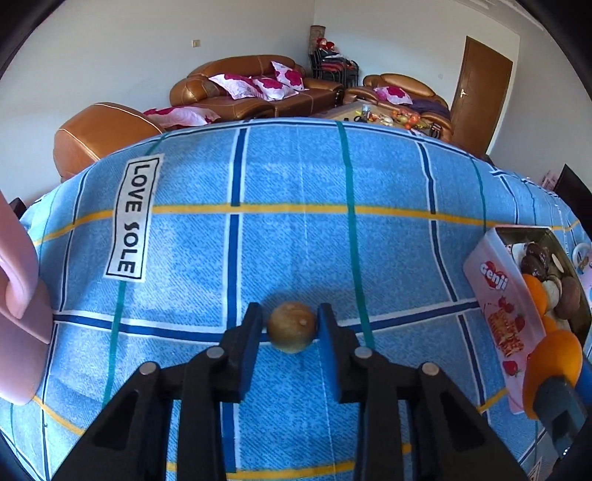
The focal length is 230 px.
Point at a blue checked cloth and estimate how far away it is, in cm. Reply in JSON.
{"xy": [243, 212], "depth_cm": 14.4}
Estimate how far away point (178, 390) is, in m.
0.064
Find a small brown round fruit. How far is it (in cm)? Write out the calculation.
Position in the image: (292, 323)
Edges: (291, 301), (291, 353)
Size in the image = 353 − 301 = 52 px
Real size ≈ 2.6 cm
Distance = focal length × real size / size in the image = 230 × 2.6 / 52 = 11.5 cm
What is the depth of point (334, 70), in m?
2.553
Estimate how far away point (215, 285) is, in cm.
13.1
